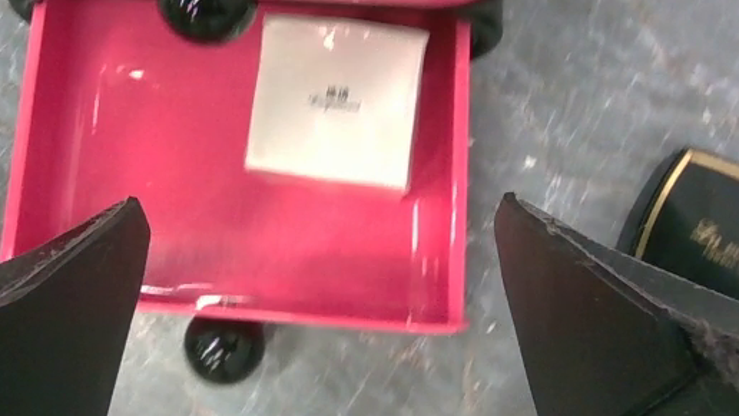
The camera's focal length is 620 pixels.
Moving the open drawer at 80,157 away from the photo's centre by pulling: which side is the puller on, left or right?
left
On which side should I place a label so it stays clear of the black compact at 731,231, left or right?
left
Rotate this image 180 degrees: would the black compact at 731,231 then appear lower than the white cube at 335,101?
no
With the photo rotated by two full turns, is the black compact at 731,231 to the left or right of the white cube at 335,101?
right
